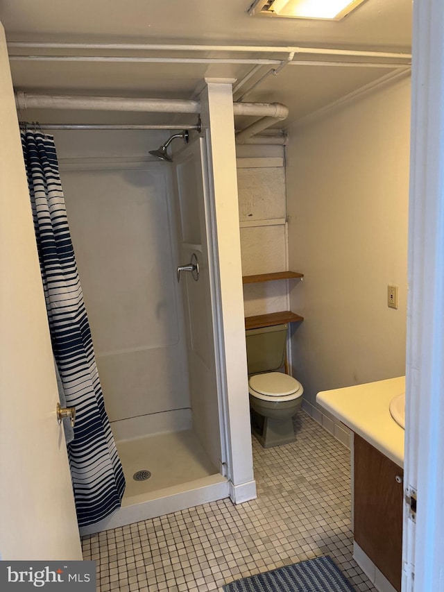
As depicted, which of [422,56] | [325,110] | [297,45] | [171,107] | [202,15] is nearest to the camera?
[422,56]

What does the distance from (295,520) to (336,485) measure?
1.22ft

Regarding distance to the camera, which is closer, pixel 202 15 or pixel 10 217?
pixel 10 217

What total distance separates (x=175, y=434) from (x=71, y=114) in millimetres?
2188

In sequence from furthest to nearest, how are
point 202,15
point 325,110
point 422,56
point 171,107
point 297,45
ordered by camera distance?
point 325,110 > point 171,107 > point 297,45 > point 202,15 > point 422,56

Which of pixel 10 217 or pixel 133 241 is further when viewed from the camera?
pixel 133 241

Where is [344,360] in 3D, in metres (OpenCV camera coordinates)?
(0.78, 0.41, 2.59)

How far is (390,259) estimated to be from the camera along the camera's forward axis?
2.11 m

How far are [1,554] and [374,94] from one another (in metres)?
2.33

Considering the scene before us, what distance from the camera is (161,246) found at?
110 inches

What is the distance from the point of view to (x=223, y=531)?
2014 millimetres

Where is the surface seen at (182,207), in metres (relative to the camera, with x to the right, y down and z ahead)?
(-0.25, -0.56, 2.56)

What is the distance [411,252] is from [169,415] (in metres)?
2.57

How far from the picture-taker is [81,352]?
1.84 metres

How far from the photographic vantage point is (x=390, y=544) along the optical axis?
4.96ft

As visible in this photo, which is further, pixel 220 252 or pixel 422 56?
pixel 220 252

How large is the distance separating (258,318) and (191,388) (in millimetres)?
722

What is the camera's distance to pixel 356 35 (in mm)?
1511

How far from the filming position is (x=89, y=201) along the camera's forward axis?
2600 millimetres

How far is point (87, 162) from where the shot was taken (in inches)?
99.8

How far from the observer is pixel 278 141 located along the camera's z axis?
2973mm

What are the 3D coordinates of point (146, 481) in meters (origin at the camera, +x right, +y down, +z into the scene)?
(-0.45, 1.12, 2.46)

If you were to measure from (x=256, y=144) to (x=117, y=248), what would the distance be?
1.24 m
